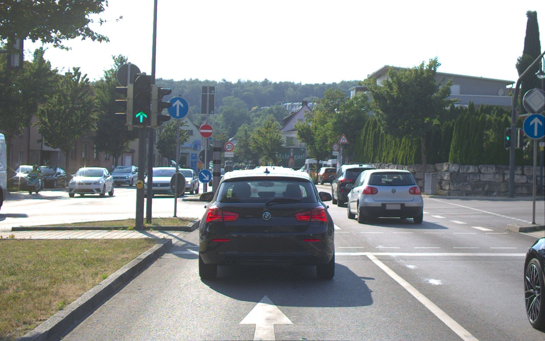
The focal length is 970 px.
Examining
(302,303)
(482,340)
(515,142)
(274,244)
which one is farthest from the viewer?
(515,142)

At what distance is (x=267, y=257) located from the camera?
11690 millimetres

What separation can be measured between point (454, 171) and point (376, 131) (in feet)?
65.8

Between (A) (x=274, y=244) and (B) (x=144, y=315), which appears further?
(A) (x=274, y=244)

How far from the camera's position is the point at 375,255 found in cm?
1662

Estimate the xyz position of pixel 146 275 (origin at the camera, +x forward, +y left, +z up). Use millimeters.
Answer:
(13333, 1704, -1476)

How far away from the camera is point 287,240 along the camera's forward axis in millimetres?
11728

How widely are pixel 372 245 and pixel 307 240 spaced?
722cm

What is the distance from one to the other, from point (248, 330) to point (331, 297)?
2.49 m

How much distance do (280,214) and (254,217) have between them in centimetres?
32

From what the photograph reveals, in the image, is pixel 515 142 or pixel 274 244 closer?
pixel 274 244

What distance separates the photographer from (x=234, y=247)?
461 inches

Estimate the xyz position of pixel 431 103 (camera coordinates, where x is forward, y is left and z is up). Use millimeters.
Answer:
(54563, -9000, 3566)

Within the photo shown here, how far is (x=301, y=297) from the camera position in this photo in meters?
11.2

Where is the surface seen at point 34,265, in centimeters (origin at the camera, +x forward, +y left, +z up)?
(1355, 329, -137)

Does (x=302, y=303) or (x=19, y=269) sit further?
(x=19, y=269)

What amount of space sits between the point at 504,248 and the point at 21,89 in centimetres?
3958

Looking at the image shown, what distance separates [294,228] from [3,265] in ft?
14.5

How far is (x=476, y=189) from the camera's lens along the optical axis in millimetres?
50591

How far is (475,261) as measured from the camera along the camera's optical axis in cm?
1589

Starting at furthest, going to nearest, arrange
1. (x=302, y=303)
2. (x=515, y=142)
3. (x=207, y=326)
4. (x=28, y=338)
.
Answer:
(x=515, y=142) > (x=302, y=303) > (x=207, y=326) > (x=28, y=338)

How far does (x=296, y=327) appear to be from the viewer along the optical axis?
30.1 ft

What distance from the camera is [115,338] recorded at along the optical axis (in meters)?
8.51
